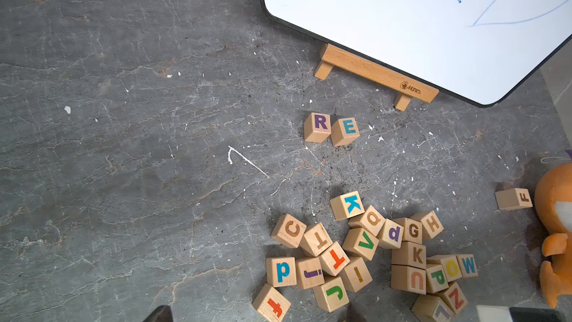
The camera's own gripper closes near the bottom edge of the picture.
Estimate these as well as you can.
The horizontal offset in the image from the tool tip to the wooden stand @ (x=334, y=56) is 0.109 metres to the right.
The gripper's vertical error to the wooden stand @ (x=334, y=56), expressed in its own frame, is 0.105 metres up.
